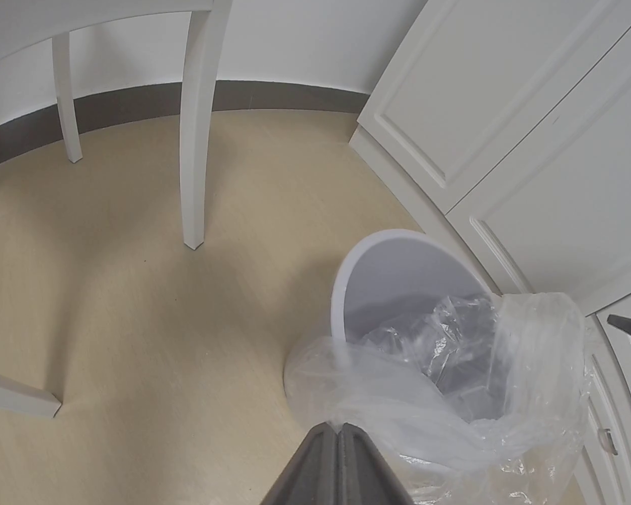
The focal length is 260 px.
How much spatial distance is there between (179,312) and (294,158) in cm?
49.1

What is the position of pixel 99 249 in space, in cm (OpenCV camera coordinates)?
(-36.1, -1.7, 36.8)

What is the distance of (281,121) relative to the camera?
0.785 m

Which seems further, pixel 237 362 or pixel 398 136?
pixel 398 136

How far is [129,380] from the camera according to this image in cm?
28.1

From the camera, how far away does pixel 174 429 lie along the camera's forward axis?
0.266m

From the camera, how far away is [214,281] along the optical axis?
41.3 cm

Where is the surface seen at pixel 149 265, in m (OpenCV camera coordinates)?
(-0.270, 0.014, 0.386)

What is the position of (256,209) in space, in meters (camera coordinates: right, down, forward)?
(-0.121, -0.089, 0.536)

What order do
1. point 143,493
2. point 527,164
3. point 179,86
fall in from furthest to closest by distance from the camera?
point 179,86 → point 527,164 → point 143,493

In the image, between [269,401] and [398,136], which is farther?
[398,136]

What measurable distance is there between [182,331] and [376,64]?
3.403 feet

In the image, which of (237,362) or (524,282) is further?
(524,282)

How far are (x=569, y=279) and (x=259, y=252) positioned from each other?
0.660 m

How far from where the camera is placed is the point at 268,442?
0.296 meters

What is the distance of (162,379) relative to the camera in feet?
0.981

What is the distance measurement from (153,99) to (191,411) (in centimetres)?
69.8

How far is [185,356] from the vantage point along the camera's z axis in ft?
1.077

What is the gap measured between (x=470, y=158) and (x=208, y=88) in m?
0.561

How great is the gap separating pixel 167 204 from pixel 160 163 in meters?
0.128

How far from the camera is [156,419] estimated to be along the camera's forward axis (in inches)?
10.47

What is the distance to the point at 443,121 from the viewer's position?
56.9cm

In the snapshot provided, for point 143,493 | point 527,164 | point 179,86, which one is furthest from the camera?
point 179,86
